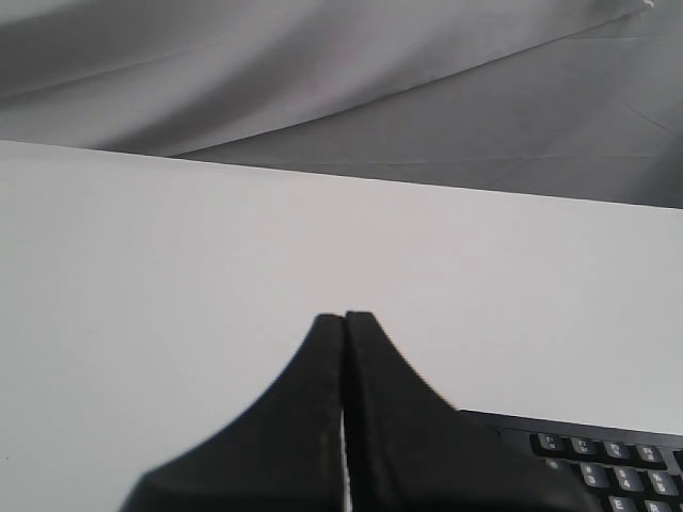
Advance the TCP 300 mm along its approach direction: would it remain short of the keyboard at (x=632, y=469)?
No
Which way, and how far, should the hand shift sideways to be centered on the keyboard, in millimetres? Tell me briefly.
Maybe 157 mm right.
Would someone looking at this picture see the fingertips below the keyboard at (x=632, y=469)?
No.
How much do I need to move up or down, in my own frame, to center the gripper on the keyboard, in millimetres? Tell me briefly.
Around 149 mm down, I think.
